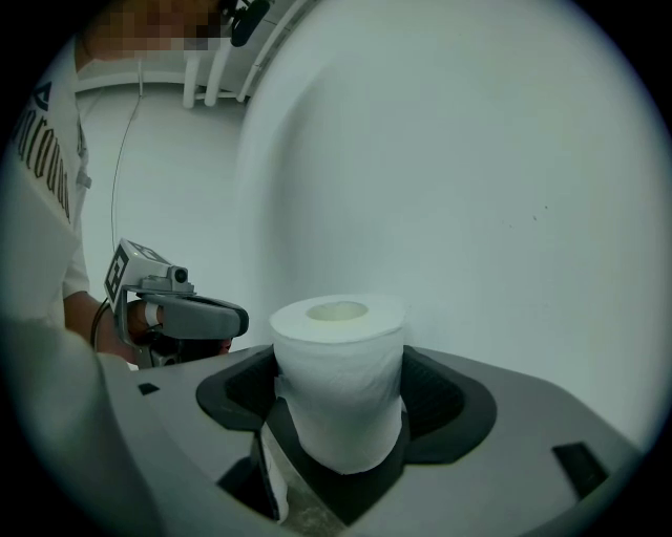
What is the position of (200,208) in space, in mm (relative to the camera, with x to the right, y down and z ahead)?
(-869, -381, 788)

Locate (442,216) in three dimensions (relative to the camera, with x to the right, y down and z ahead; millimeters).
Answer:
(95, -46, 124)

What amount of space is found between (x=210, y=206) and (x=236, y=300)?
2.115 feet

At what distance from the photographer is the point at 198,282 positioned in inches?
31.31

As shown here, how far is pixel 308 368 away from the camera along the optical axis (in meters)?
0.063

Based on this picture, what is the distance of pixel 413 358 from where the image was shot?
0.220 ft

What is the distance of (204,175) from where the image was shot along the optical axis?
0.784 m

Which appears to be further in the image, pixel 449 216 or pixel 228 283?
pixel 228 283

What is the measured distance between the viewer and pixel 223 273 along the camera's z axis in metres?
0.894

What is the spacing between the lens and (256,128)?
528mm

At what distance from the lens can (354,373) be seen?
0.062m

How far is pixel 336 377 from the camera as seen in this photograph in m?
0.061

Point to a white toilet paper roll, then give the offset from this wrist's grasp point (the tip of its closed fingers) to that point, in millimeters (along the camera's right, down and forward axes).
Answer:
[339, 379], offset (8, -4, -45)

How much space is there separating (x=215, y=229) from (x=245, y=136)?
1.985 ft

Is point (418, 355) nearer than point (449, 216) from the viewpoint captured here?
Yes

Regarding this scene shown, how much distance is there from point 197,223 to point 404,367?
119.9 cm

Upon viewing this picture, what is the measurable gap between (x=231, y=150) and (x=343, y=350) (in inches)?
56.93
